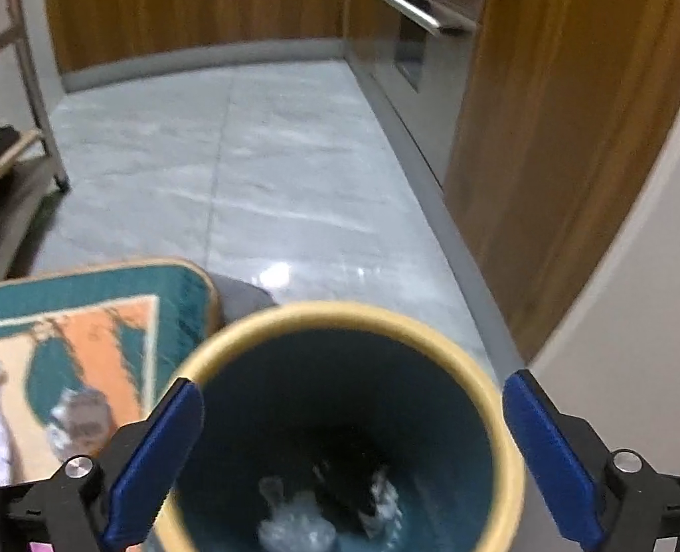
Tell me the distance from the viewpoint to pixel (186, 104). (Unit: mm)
About 1170 mm from the camera.
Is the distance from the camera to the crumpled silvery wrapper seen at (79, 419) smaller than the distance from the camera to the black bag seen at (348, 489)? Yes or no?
Yes.
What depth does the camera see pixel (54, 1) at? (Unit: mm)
Pixel (54, 1) sits about 1008 mm away.
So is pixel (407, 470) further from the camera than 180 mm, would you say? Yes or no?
Yes.
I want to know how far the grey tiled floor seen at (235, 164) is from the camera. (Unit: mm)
That's 932 mm.
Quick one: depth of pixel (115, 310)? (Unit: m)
Depth: 0.344 m.
